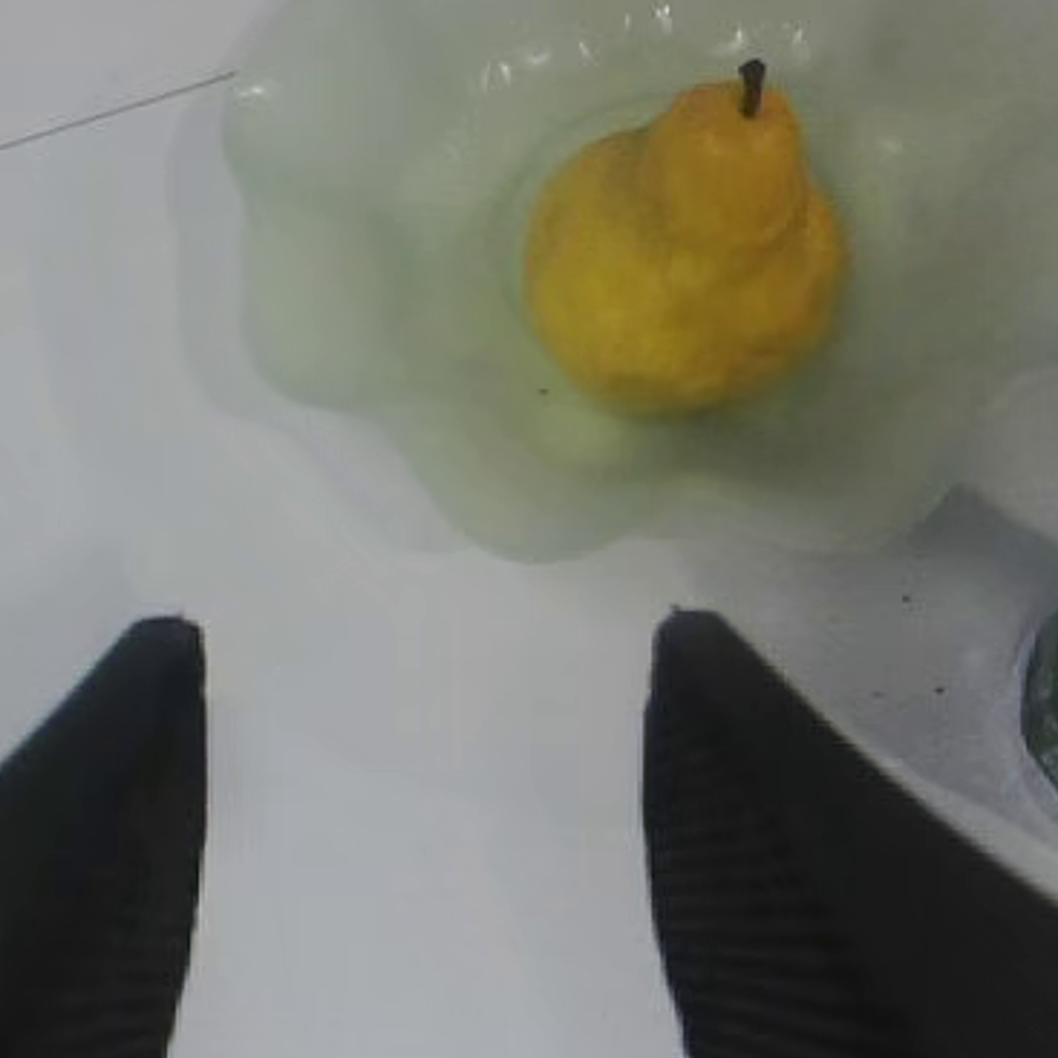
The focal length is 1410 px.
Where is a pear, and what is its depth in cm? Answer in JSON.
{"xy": [684, 249], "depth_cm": 31.0}
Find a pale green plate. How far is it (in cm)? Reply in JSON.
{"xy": [341, 275], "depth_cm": 36.5}
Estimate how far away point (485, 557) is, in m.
0.358
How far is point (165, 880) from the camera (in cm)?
10.3
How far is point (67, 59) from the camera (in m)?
0.461
